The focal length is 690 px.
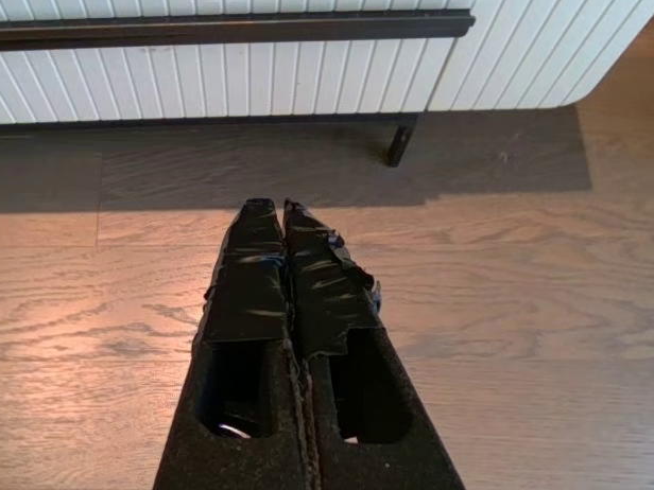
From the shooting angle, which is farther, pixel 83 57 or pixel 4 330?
pixel 4 330

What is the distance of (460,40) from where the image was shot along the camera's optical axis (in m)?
0.58

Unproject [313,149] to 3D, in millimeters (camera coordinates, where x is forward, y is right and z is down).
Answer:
(795, -18, -110)

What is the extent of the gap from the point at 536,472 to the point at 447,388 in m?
0.11

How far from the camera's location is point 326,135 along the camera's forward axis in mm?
802

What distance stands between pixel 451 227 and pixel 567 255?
0.12 meters

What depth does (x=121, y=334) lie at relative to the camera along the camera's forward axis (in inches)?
27.33

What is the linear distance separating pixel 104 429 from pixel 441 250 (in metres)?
0.40

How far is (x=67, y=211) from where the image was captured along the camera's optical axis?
738 millimetres

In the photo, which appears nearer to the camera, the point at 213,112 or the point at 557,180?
the point at 213,112

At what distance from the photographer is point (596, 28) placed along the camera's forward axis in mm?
585

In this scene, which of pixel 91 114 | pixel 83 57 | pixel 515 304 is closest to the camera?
pixel 83 57

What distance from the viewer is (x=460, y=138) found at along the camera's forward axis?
81.6 centimetres

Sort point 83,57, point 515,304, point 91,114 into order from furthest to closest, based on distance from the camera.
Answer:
point 515,304 → point 91,114 → point 83,57

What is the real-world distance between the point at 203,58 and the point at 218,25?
0.05 metres

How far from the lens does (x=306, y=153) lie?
2.598 feet

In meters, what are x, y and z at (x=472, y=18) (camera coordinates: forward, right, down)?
(0.544, 0.107, -0.171)

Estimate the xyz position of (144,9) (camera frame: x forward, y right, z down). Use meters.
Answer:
(0.508, -0.139, -0.180)

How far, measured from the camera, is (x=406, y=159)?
2.625 ft

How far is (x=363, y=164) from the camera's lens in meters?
0.79

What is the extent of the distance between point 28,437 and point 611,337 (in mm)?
599

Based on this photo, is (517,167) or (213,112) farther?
(517,167)

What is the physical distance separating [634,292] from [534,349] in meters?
0.13
